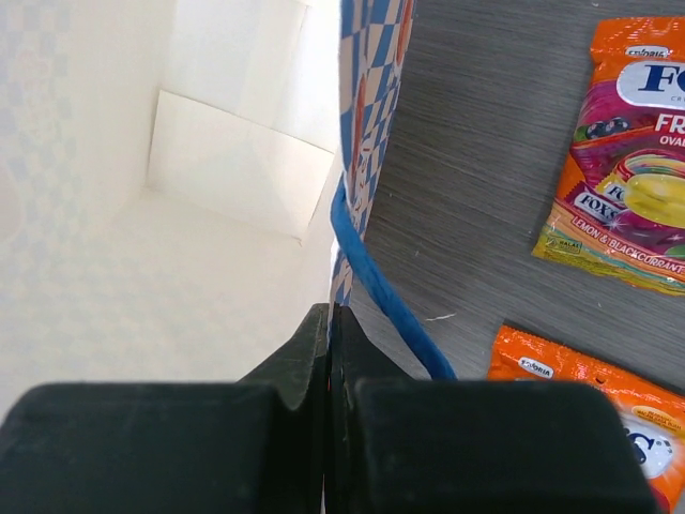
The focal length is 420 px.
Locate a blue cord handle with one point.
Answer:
[385,289]

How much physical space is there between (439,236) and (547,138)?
10.7cm

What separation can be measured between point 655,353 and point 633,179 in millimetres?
117

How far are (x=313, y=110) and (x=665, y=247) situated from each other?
0.880 feet

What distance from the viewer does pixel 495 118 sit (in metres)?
0.326

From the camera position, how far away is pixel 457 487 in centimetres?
2.9

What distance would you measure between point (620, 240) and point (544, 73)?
5.38 inches

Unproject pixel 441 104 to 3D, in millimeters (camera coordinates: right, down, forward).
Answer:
(86, -129, 344)

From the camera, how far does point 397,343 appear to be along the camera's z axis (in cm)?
35.6

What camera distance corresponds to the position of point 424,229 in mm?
349

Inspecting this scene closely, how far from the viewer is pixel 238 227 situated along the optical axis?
0.377 metres

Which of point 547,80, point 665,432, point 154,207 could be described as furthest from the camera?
point 154,207

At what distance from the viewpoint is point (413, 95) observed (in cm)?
35.5

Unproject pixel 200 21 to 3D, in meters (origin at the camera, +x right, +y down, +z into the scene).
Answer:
(-0.106, -0.186, 0.324)

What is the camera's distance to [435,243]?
34.4cm

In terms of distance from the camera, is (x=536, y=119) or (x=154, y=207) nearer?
(x=536, y=119)

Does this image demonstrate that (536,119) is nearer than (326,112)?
Yes

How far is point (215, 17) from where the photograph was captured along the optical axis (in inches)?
12.75
